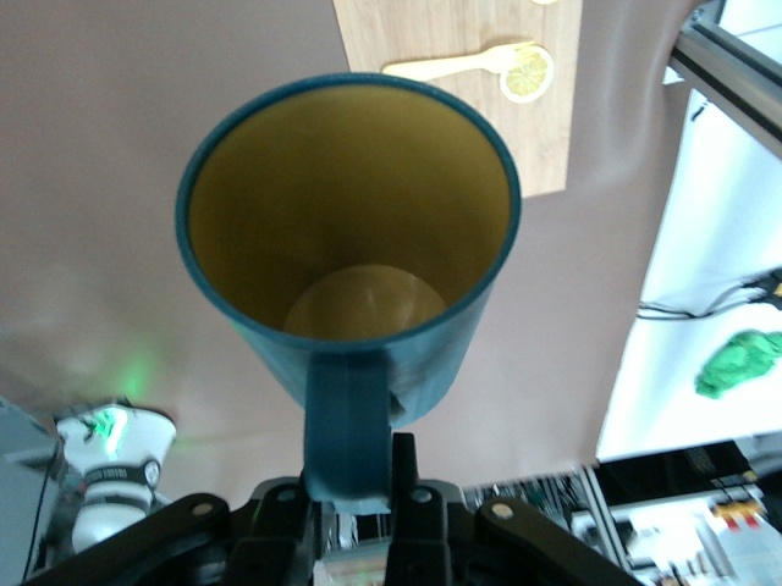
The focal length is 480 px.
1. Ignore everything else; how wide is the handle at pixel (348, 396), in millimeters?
19 millimeters
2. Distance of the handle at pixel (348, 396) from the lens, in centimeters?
10.2 centimeters
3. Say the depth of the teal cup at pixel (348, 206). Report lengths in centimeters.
17.3 centimeters
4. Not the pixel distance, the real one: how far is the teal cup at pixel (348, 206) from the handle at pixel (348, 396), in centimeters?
9.0 centimeters
